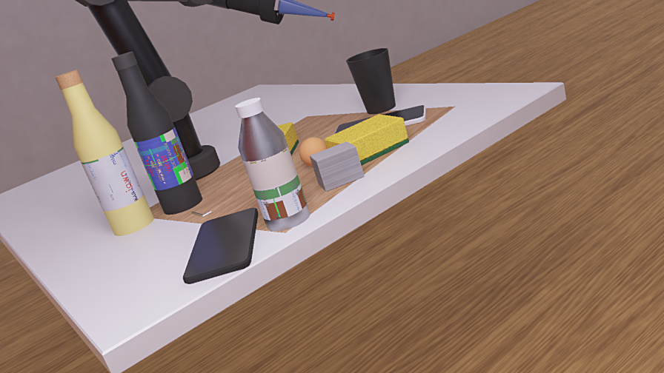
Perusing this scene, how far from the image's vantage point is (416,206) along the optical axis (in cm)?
221.8

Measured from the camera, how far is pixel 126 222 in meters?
0.880

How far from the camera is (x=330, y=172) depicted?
810 mm

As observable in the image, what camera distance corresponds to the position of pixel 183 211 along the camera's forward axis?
908mm

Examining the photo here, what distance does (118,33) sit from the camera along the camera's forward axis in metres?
0.956

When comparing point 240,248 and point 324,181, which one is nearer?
point 240,248

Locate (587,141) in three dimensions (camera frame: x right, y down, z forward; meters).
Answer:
(0.936, -0.164, 2.307)

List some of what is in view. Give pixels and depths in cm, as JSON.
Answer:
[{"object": "phone", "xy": [222, 246], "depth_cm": 72.6}, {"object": "ball", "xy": [310, 149], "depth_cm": 89.8}, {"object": "bottle", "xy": [156, 140], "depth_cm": 87.0}, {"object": "block", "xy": [336, 166], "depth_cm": 81.0}]

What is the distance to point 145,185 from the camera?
1099 mm

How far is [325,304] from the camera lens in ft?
5.847

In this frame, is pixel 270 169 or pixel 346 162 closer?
pixel 270 169

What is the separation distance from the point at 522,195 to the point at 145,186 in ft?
4.439

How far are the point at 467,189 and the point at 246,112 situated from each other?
1.631 metres

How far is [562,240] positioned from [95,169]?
1310mm

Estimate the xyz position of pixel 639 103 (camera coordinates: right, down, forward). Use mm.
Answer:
(1227, -332, 2507)

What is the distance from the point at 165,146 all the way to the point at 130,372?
109.3 centimetres

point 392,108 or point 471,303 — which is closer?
point 392,108

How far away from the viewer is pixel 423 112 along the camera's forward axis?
990 mm
